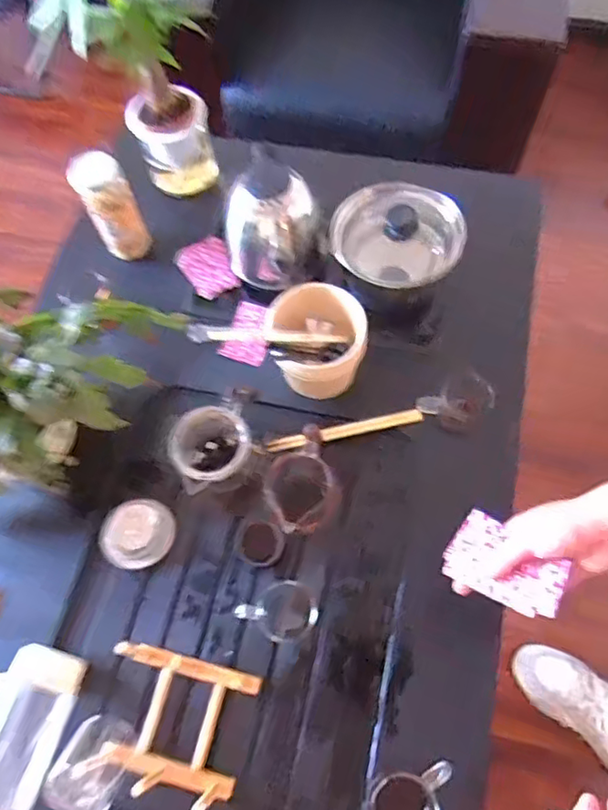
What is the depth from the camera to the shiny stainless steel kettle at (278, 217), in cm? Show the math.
Edge pixels: (264, 146), (264, 290)
True span parallel to the image plane ~ 19.2 cm
Apparent span = 290 - 146 = 144 px
Focal length ~ 590 px
Depth = focal length * true span / apparent span = 590 * 19.2 / 144 = 78.7 cm
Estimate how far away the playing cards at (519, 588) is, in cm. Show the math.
Edge pixels: (450, 540), (560, 602)
True span parallel to the image plane ~ 11.7 cm
Apparent span = sqrt((560 - 450)**2 + (602 - 540)**2) = 126 px
Depth = focal length * true span / apparent span = 590 * 11.7 / 126 = 54.8 cm
